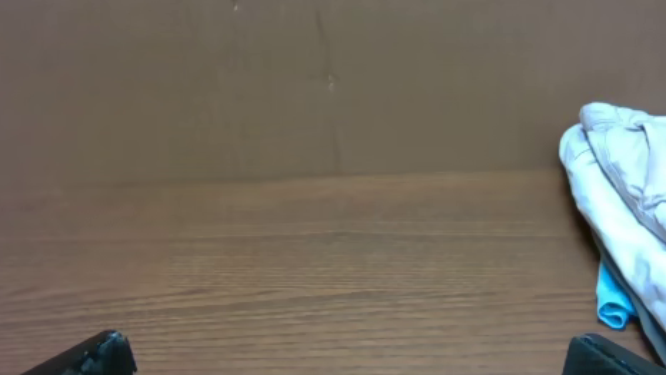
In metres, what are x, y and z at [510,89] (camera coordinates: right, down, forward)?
(0.218, -0.120, 0.560)

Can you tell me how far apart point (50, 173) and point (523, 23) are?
709mm

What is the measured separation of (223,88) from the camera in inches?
24.18

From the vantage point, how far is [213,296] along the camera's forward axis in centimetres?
42.9

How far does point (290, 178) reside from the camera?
0.661 metres

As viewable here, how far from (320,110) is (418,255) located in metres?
0.251

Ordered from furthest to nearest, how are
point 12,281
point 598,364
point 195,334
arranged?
point 12,281 > point 195,334 > point 598,364

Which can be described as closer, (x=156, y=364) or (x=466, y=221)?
(x=156, y=364)

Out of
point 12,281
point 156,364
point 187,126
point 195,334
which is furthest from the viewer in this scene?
point 187,126

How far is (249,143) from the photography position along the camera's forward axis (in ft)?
2.128

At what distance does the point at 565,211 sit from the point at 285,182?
35.5 centimetres

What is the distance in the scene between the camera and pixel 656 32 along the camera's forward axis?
50.8 centimetres

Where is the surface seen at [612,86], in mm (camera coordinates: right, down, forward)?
(334, -121, 540)

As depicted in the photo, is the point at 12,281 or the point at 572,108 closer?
the point at 12,281

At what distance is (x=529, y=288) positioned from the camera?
38.4 cm

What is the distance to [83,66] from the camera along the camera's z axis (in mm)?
629

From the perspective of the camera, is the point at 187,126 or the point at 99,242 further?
the point at 187,126

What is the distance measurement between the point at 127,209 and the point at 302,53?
12.28 inches

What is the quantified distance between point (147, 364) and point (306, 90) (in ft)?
1.214

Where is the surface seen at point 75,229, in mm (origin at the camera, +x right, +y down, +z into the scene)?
(-326, 53, 594)

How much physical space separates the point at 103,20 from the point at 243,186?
276 mm

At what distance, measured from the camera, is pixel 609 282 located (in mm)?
360

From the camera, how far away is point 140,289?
0.453 m
